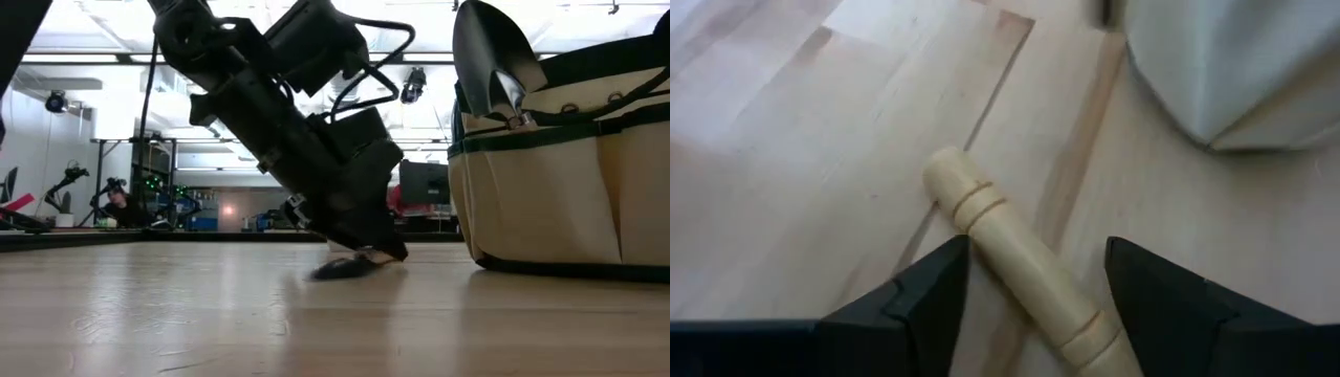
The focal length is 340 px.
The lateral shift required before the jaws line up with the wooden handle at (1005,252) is 1.1 cm left.
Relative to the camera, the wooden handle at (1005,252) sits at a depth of 10.2 cm.
